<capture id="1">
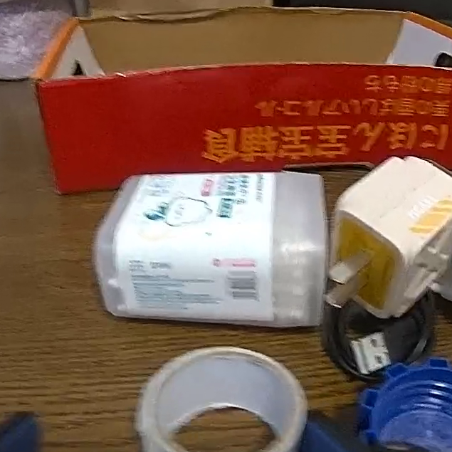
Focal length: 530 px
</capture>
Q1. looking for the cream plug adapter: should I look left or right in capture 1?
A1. Right.

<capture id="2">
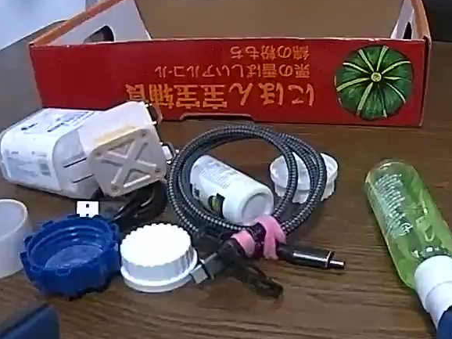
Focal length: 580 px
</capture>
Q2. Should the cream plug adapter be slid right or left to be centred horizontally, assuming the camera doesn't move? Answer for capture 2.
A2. Right.

